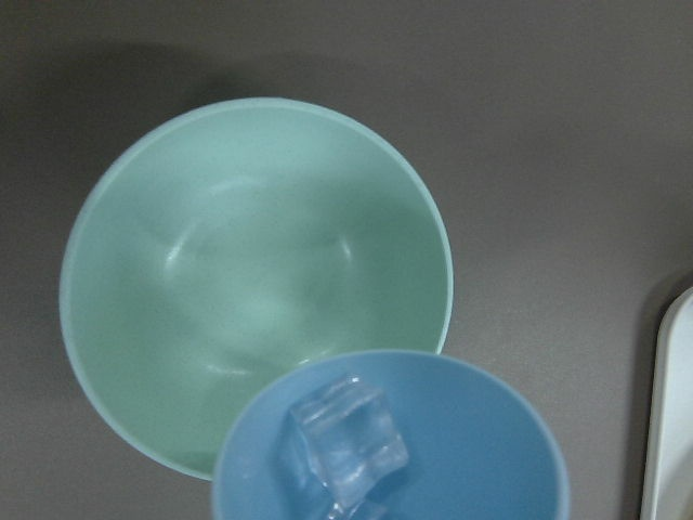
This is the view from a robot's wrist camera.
Q1. With zero at the image's left edge, would a horizontal ruler reading at the light blue cup at (x=487, y=459) exceed one at the ice at (x=354, y=444)?
A1. yes

Q2. If you reflected this image in a mirror held along its side edge, would the reflection show the light blue cup at (x=487, y=459) to the right or left of the ice at (x=354, y=444)?
A2. left

